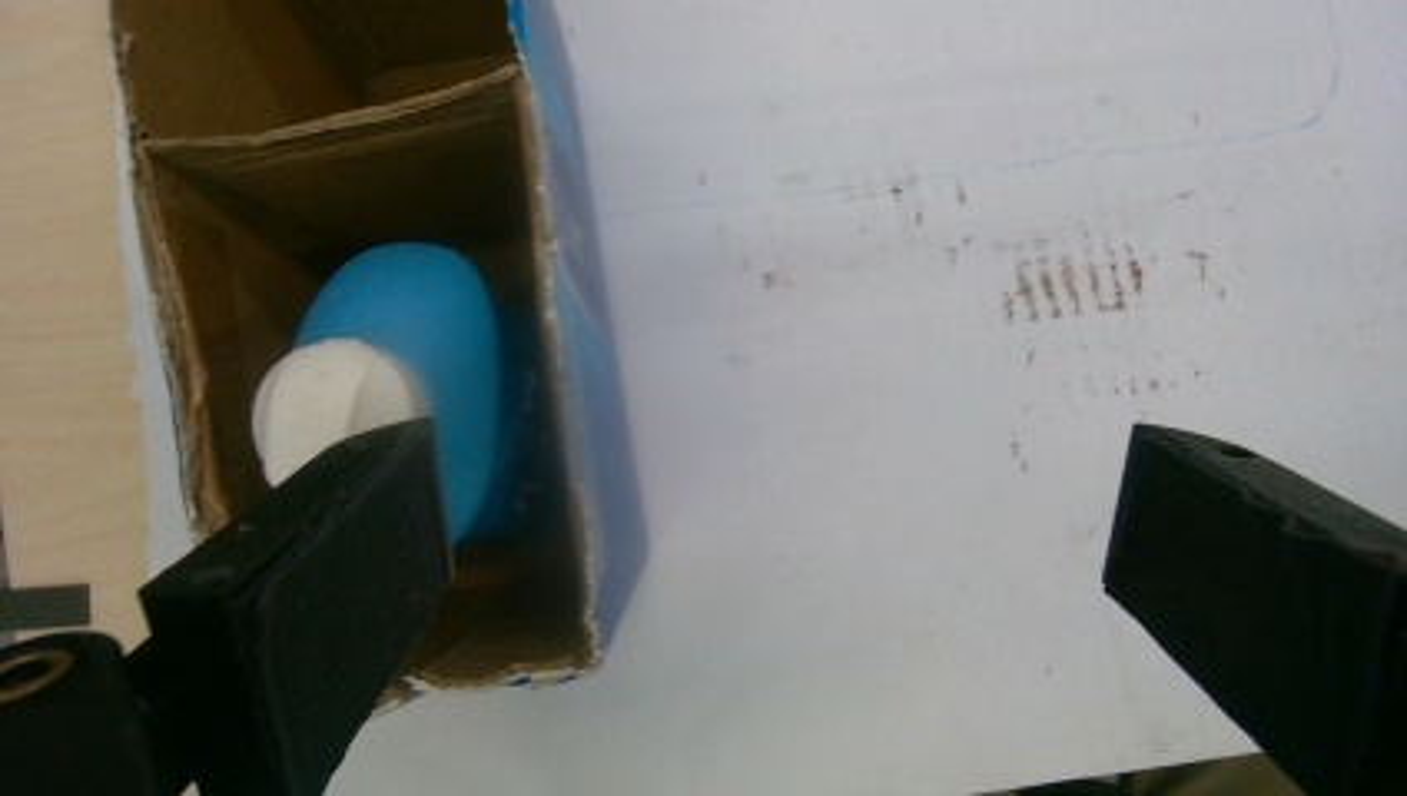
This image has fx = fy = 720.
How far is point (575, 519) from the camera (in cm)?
17.8
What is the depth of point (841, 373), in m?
0.35
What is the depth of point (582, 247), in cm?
26.1
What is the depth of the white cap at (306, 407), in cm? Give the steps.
Physical size ~ 3.0 cm
Opposite edges: (254, 431), (399, 366)
Size in pixels = sqrt((399 - 254)**2 + (431 - 366)**2) = 159 px
Depth = focal length * physical size / size in pixels = 720 * 3.0 / 159 = 13.6 cm
